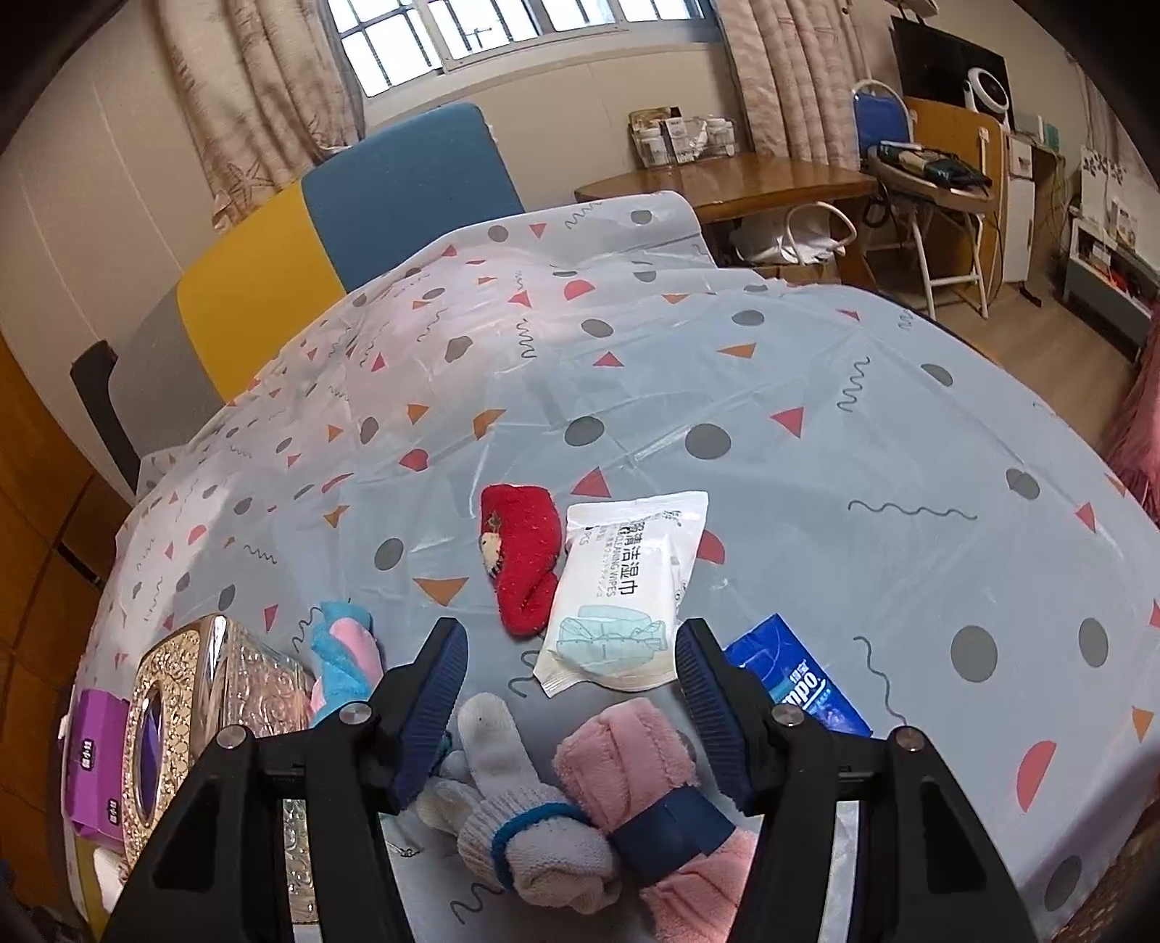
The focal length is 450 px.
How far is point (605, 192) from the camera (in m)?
0.815
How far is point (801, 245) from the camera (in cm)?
68.1
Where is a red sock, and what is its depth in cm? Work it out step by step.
Pixel: (522, 556)
Endpoints: (520, 485), (525, 638)
Size in pixels = √((525 − 520)² + (638 − 485)²) = 153 px
Real size ≈ 8.9 cm
Distance from the camera = focal length × real size / size in pixels = 450 × 8.9 / 153 = 26.2 cm
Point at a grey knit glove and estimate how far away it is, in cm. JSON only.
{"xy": [515, 806], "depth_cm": 14.4}
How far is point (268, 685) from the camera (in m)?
0.202
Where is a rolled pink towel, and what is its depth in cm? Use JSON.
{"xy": [637, 755], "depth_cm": 14.9}
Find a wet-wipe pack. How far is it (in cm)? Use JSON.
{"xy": [626, 592], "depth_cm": 20.6}
